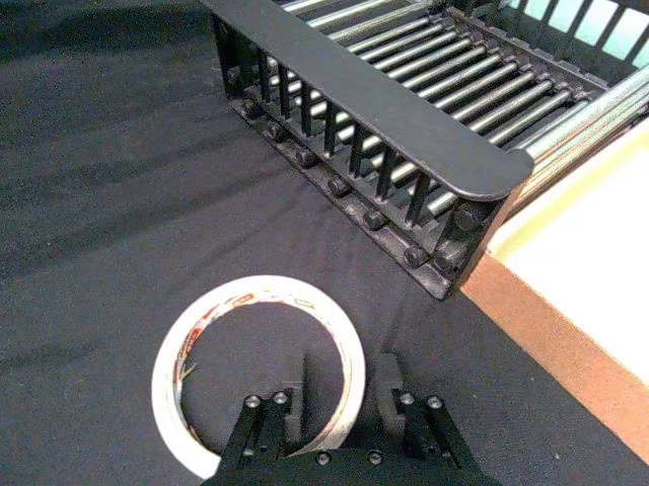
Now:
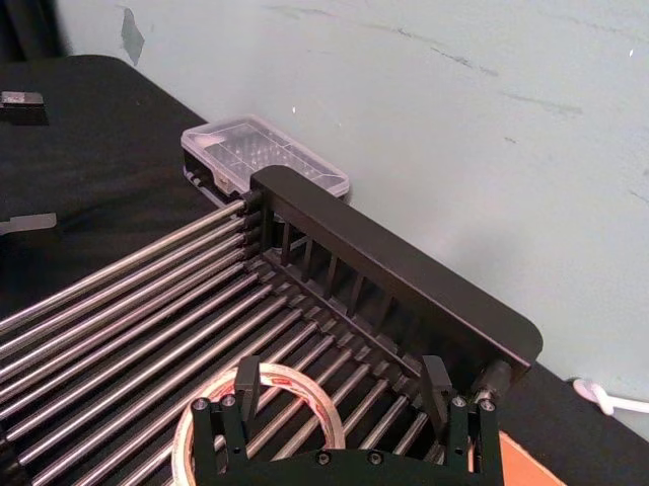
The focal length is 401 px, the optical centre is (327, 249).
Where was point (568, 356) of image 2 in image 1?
out of view
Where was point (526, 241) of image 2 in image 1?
out of view
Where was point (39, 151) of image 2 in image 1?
out of view
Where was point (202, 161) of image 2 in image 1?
out of view
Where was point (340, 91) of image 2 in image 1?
out of view
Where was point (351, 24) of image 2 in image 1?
out of view
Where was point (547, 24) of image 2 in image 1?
out of view
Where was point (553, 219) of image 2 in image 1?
out of view
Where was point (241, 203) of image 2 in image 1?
out of view
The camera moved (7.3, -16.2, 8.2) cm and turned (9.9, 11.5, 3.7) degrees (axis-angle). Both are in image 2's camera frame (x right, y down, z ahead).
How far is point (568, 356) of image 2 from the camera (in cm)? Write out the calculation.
In image 1: out of view, so can't triangulate
Depth ≈ 30.1 cm
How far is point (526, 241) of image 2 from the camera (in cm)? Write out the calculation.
In image 1: out of view, so can't triangulate
Depth ≈ 28.7 cm
